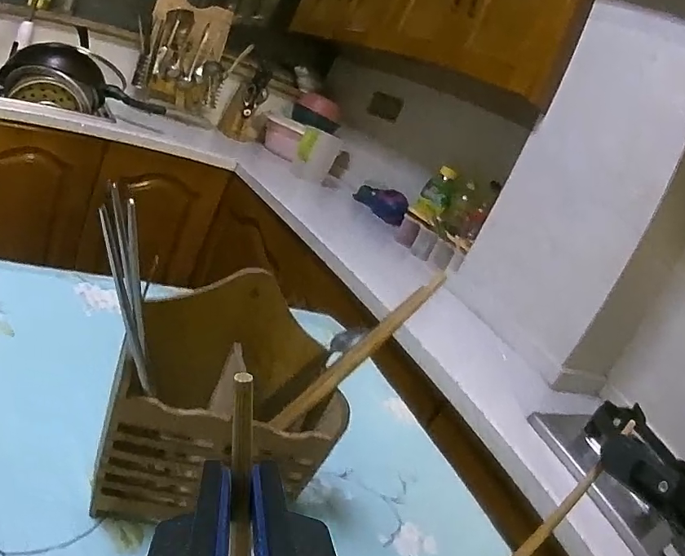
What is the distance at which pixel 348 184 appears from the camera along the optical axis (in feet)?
5.868

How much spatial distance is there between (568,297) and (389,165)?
927 mm

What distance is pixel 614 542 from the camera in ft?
1.624

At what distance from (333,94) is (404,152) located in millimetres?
543

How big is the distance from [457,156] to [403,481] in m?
1.152

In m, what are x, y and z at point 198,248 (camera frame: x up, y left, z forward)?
(0.090, 0.409, 1.419)

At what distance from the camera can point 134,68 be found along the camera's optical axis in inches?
56.98

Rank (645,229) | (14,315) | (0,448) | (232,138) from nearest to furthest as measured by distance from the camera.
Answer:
(0,448) → (14,315) → (645,229) → (232,138)

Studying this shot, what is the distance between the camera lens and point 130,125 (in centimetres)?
122.0

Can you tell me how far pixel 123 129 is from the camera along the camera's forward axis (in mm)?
1149

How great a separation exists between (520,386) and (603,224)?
1.118 feet

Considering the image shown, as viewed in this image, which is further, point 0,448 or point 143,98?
point 143,98

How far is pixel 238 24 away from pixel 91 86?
81.4 cm

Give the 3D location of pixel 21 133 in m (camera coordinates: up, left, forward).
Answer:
(0.373, 0.732, 0.996)

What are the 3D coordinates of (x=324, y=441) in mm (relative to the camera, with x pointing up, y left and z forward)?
(-106, 10, 320)

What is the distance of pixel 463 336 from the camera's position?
2.855 feet

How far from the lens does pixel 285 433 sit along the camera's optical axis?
12.16 inches

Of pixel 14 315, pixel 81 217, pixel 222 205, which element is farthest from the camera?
pixel 222 205

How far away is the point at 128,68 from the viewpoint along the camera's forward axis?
1.434m

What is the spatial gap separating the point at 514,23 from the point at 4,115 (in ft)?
3.841

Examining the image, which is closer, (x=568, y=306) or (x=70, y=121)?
(x=568, y=306)

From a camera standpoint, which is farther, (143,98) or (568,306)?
(143,98)

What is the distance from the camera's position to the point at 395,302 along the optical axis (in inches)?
33.26
